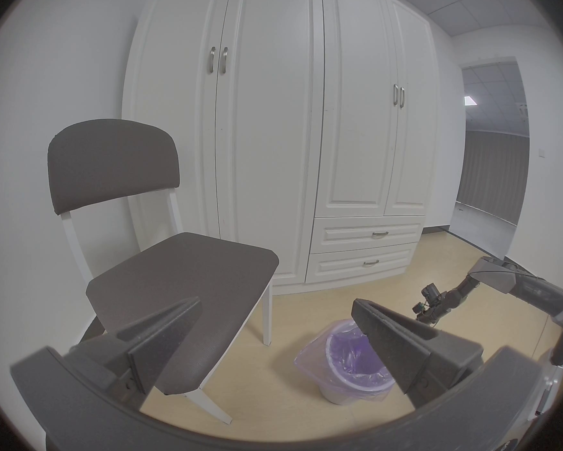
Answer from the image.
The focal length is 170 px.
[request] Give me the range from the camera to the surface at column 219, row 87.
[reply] 45.5 centimetres
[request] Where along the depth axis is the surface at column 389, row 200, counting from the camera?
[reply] 76.3 centimetres
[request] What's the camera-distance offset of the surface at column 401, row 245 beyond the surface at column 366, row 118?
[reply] 31.4 centimetres
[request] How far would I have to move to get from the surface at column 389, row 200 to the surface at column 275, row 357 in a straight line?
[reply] 87.9 centimetres
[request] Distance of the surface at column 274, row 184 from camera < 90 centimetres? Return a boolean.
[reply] True
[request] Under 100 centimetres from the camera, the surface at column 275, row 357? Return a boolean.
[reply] True
